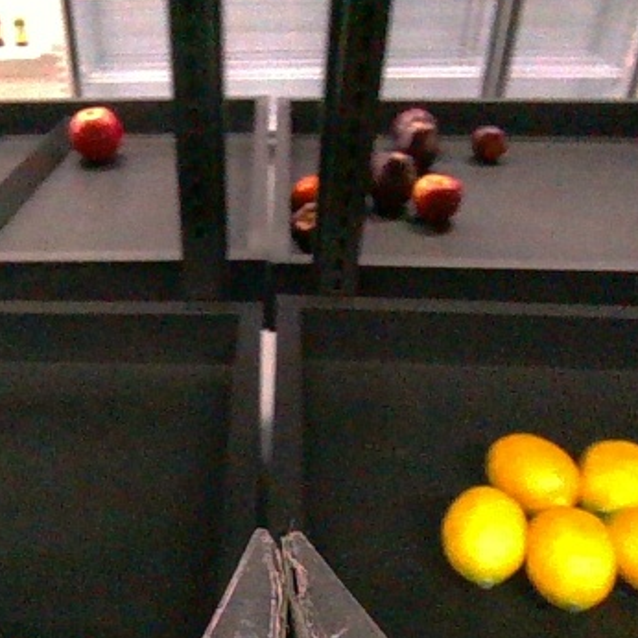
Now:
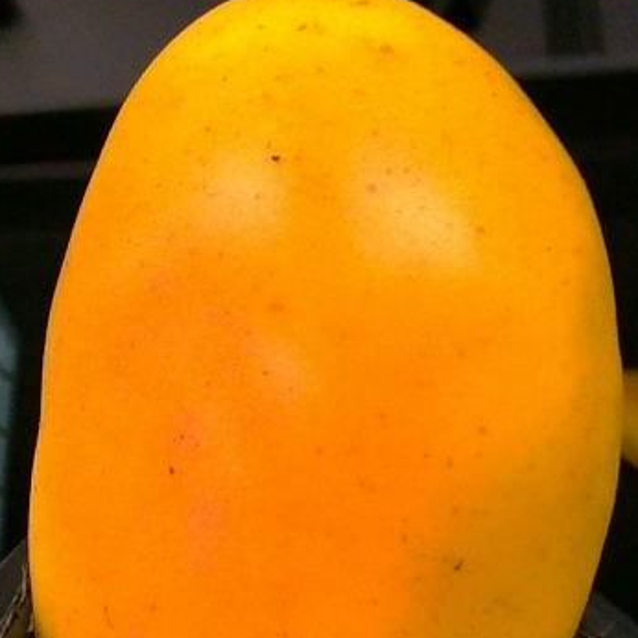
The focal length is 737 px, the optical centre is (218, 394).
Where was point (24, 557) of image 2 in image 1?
on the gripper
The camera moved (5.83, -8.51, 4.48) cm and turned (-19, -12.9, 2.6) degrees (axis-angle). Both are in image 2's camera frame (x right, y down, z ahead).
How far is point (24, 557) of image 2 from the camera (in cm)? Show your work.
Match in image 1: it moves with the camera, so can't triangulate
Depth by eye ≈ 8.5 cm
